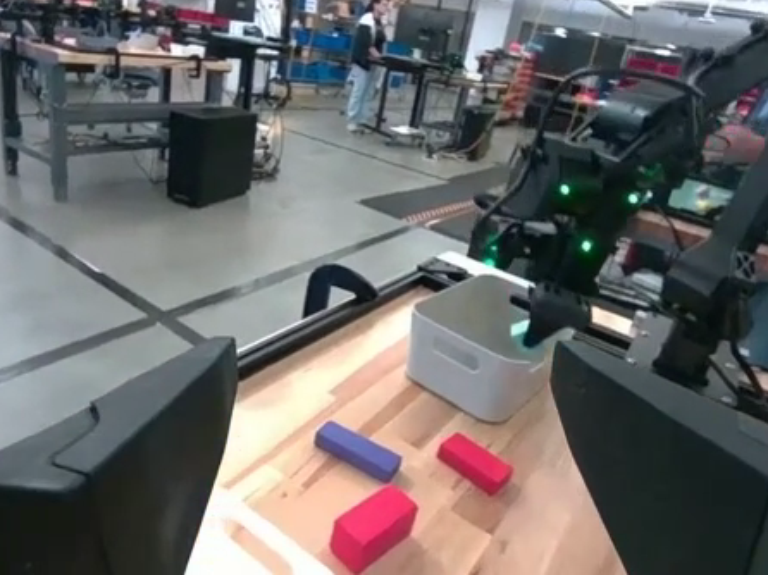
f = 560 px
Would choosing the purple block seen at (338, 439) be an error if the request was for whichever of the purple block seen at (338, 439) and the red block seen at (464, 455) is further right in the image?
[A] no
[B] yes
=> [B]
If you stuck a marker halfway between the red block seen at (464, 455) and the purple block seen at (338, 439), which side of the marker would the purple block seen at (338, 439) be on, left or right?
[A] left
[B] right
=> [A]
